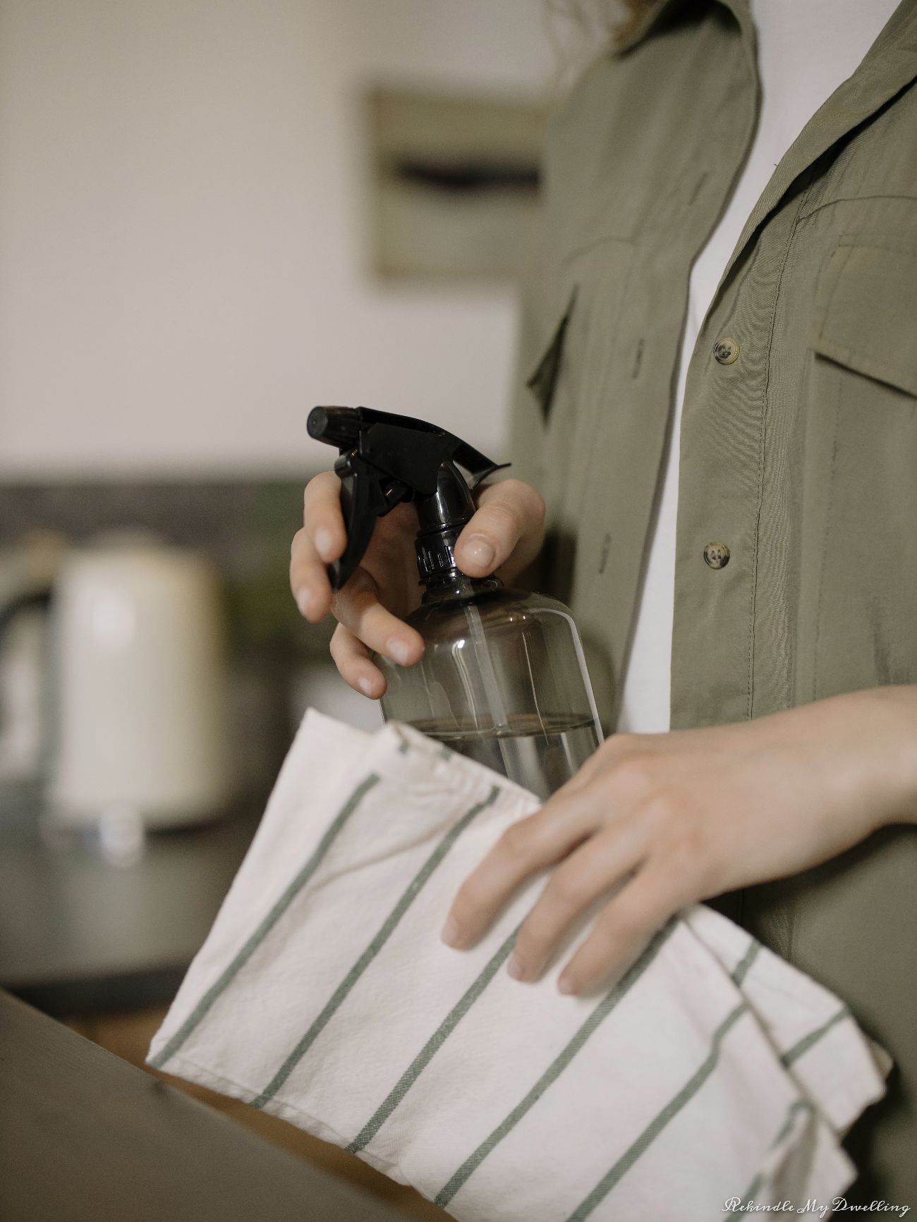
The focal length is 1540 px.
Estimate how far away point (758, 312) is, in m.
0.636
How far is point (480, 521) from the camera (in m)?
0.600
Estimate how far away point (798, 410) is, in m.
0.625
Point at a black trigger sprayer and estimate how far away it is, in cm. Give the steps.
Pixel: (458, 616)
Edges: (356, 407), (554, 788)
Span in the image = √((554 − 356)² + (788 − 407)²) = 429 px
Real span ≈ 17.0 cm
Depth = focal length × real span / span in the image = 1540 × 17.0 / 429 = 61.0 cm
